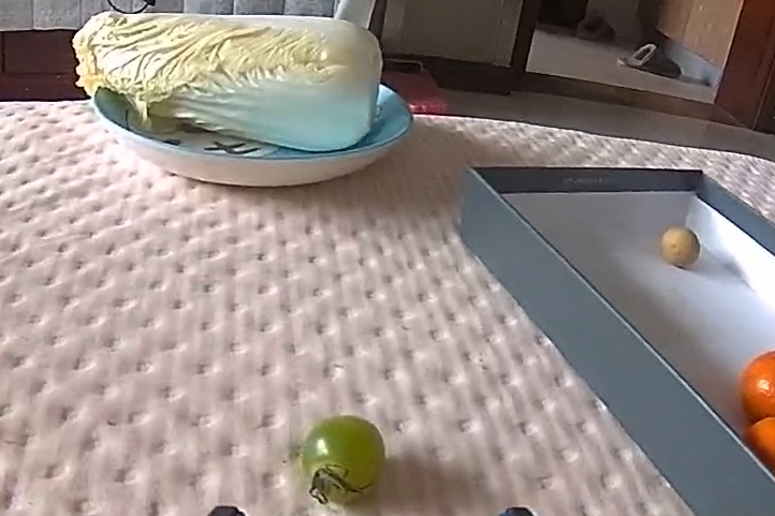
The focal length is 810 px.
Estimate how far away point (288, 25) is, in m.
0.46
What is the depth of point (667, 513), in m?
0.28
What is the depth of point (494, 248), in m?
0.41
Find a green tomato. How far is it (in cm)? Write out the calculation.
Location: (344, 458)
Opposite edges: (342, 415), (342, 505)
Span in pixels = 505 - 415 = 90 px
Real span ≈ 3.0 cm
Distance from the camera = focal length · real span / span in pixels = 810 · 3.0 / 90 = 27.0 cm
